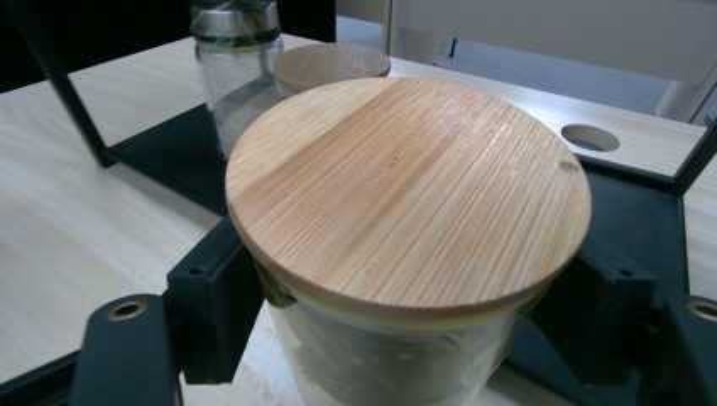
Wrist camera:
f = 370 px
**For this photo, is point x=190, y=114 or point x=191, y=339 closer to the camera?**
Point x=191, y=339

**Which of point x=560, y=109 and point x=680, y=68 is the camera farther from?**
Point x=680, y=68

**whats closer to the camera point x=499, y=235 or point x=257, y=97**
Point x=499, y=235

